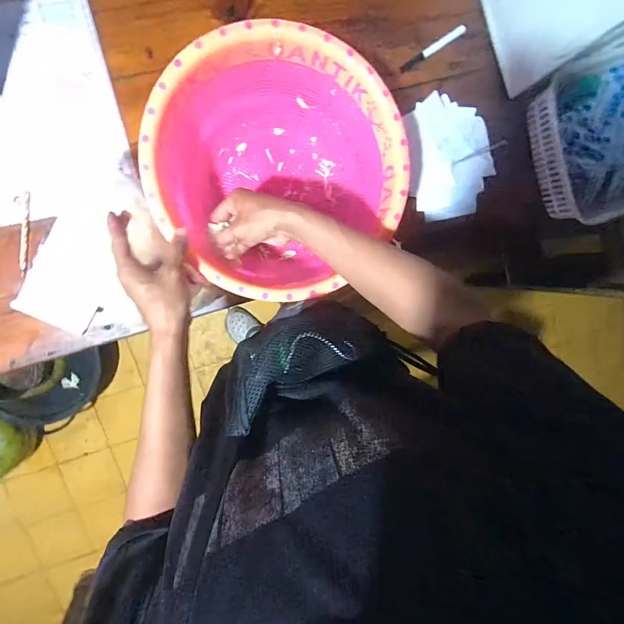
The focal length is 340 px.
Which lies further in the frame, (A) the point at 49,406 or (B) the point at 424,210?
(A) the point at 49,406

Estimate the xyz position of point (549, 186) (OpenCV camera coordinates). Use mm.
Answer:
(417, -220, 604)

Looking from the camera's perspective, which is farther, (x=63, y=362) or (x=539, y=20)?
(x=63, y=362)

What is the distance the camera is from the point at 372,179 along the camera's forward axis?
539 millimetres

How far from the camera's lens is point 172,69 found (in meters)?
0.393

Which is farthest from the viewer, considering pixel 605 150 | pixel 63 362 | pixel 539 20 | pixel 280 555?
pixel 63 362

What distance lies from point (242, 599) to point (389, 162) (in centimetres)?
47.3

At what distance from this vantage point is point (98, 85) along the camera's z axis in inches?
20.31

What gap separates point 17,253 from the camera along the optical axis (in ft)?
1.732

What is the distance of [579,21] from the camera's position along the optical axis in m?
0.433

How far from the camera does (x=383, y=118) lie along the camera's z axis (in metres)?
0.442

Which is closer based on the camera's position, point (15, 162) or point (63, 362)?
point (15, 162)

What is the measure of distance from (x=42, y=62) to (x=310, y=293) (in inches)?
20.22

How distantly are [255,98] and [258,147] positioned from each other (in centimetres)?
6.6

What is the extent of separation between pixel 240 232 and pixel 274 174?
192 mm

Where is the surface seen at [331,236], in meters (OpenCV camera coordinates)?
(0.023, -0.089, 0.407)

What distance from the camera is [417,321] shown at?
14.75 inches

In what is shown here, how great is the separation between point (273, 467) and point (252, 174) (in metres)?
0.457

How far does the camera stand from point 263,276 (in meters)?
0.515

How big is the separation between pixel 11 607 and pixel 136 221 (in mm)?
1903

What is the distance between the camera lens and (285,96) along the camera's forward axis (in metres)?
0.518

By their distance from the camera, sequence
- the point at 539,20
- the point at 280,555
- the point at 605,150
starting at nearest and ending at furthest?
the point at 280,555 → the point at 539,20 → the point at 605,150

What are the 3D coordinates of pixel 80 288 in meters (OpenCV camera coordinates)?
(-0.365, -0.036, 0.546)
